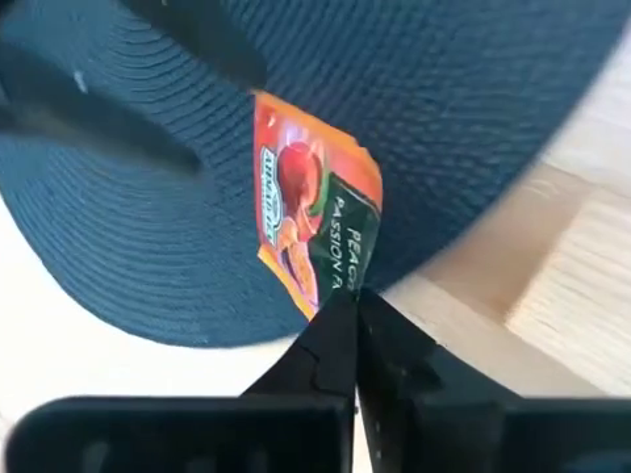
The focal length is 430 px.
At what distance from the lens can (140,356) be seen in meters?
0.211

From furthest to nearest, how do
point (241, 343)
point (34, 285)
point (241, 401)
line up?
1. point (34, 285)
2. point (241, 343)
3. point (241, 401)

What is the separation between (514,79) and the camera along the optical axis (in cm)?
11.3

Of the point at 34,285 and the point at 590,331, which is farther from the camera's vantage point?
the point at 34,285

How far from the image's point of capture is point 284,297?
0.159 m

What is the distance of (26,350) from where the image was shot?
274 millimetres

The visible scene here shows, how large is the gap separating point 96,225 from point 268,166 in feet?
0.448

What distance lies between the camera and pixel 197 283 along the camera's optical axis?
0.183 metres

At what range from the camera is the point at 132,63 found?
0.197 metres

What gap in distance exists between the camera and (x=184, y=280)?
0.188 meters

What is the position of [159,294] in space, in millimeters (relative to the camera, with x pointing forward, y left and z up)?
(198, 73, -27)

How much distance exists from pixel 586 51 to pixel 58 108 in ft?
0.409

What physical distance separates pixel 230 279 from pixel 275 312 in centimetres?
2.5

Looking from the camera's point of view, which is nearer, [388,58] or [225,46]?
[225,46]

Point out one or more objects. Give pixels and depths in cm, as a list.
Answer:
- orange tea packet (313, 225): 11.7 cm

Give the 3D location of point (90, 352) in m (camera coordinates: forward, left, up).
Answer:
(0.235, 0.125, -0.065)

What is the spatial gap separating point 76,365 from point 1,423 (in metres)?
0.117

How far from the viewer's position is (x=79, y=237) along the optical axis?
23.1cm
